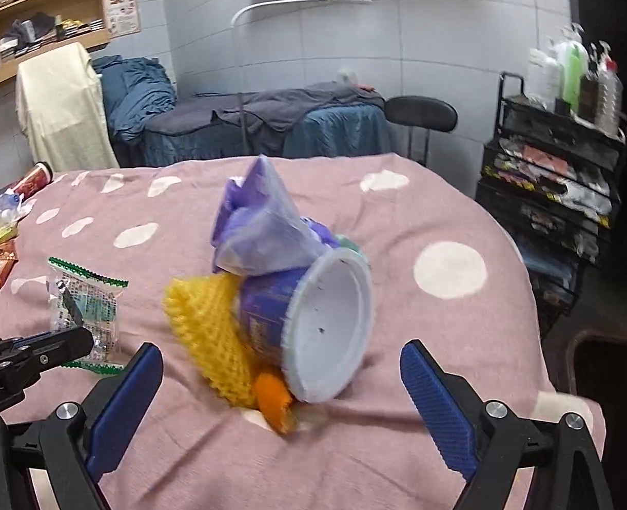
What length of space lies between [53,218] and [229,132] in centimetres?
65.7

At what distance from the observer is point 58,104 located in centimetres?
104.6

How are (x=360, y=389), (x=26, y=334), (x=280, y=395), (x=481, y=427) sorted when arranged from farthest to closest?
(x=26, y=334), (x=360, y=389), (x=280, y=395), (x=481, y=427)

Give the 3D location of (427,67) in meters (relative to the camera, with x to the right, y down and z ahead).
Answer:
(0.492, -0.775, 1.092)

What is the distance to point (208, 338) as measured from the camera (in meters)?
0.165

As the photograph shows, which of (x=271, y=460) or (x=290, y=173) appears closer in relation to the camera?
(x=271, y=460)

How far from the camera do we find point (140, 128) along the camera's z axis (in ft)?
5.163

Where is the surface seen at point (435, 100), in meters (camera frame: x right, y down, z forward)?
(0.494, -0.605, 1.078)

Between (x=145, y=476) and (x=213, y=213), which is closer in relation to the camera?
(x=145, y=476)

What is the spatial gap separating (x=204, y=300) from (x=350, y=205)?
0.226 metres

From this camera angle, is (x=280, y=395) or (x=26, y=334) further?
(x=26, y=334)

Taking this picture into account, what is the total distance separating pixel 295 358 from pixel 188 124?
1.368 m

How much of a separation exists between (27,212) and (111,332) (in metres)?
0.755

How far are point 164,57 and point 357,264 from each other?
10.400 feet

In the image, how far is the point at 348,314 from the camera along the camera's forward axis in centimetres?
21.2

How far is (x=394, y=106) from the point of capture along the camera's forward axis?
118.7cm

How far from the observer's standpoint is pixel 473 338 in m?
0.199

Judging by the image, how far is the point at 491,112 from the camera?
1002 millimetres

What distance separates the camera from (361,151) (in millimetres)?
1135

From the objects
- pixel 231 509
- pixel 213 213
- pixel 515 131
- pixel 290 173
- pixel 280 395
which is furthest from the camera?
pixel 515 131

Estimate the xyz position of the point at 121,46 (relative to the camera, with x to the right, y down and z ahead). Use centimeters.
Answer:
(-165.8, -189.6, 198.2)

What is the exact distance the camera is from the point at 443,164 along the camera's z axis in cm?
127.4

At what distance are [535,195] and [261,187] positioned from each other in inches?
23.27
